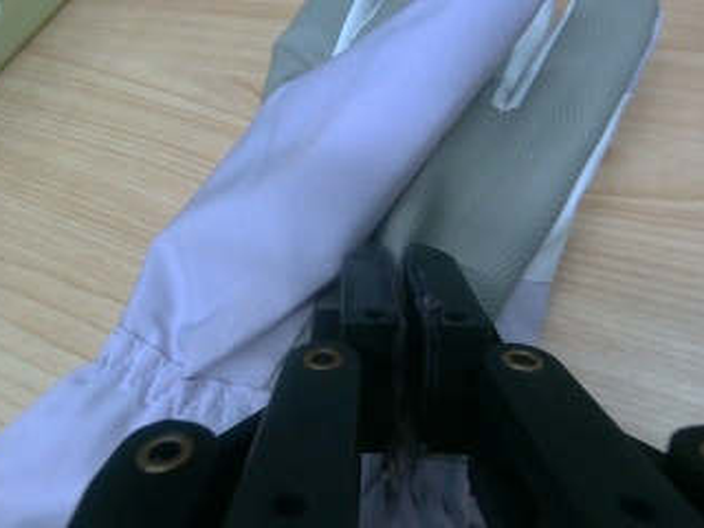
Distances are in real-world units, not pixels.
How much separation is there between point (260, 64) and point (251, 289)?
128 mm

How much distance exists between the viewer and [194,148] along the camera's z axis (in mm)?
175

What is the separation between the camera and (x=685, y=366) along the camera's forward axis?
0.116 metres

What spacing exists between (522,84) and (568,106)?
0.055ft

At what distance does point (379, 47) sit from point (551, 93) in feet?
0.185

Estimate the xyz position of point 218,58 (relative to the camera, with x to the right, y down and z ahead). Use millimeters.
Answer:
(-56, -86, 198)

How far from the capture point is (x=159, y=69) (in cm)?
20.0

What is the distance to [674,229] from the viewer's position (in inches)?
5.25

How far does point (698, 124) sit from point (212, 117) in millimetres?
165

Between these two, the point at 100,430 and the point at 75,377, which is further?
the point at 75,377

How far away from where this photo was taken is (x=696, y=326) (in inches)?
4.73

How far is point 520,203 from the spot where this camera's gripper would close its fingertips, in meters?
0.040

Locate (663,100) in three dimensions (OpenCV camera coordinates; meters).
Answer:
(0.101, -0.053, 0.156)

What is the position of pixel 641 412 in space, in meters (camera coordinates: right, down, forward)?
(0.068, 0.035, 0.112)

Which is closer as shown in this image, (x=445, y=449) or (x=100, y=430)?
(x=445, y=449)

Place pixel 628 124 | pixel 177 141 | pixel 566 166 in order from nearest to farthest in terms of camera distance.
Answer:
pixel 566 166
pixel 628 124
pixel 177 141

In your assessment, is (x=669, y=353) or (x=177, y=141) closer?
(x=669, y=353)

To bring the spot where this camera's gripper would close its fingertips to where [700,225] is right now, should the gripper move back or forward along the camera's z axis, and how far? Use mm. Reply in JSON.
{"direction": "forward", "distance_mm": 20}

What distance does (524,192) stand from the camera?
0.117 metres

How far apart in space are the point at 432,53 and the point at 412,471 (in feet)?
0.265

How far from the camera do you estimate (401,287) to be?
0.098 metres

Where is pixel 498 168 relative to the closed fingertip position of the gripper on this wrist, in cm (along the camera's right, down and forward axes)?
(3.0, -3.3, 1.0)

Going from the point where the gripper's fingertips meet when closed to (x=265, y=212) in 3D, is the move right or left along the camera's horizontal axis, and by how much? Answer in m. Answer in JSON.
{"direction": "left", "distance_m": 0.026}

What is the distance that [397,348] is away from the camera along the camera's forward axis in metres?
0.083

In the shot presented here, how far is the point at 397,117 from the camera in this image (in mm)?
95

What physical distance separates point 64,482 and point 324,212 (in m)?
0.076

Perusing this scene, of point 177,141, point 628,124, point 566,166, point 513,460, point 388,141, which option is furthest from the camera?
point 177,141
